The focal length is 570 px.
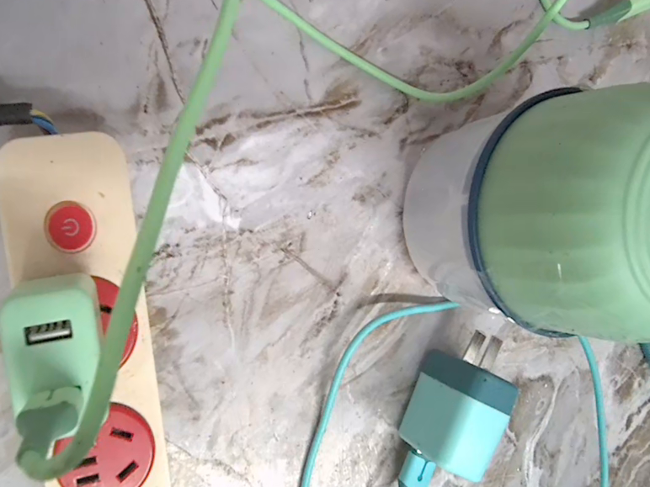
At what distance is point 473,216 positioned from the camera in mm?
221

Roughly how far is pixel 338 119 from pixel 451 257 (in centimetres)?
8.0

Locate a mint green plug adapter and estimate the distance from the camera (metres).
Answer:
(47, 352), 0.151 metres

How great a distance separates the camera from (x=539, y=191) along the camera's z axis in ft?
0.650

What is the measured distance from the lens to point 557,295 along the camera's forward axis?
200 mm

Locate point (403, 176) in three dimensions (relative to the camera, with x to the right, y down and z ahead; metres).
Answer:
(0.037, -0.030, 0.283)

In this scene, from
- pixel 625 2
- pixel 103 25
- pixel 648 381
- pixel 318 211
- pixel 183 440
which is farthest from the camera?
pixel 648 381

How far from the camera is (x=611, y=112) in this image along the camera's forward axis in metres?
0.196

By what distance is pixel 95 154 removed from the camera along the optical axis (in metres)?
0.198

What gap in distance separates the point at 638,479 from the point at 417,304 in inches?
7.31

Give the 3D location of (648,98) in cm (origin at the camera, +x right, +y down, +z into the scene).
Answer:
(10.2, -4.3, 19.6)

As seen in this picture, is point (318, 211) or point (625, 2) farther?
point (625, 2)

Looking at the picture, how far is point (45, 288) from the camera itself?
0.504ft

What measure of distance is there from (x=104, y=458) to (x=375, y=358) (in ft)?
0.439

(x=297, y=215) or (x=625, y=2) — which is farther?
(x=625, y=2)

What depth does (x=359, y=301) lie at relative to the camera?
0.276 m

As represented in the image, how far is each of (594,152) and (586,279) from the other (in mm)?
38

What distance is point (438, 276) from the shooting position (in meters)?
0.267
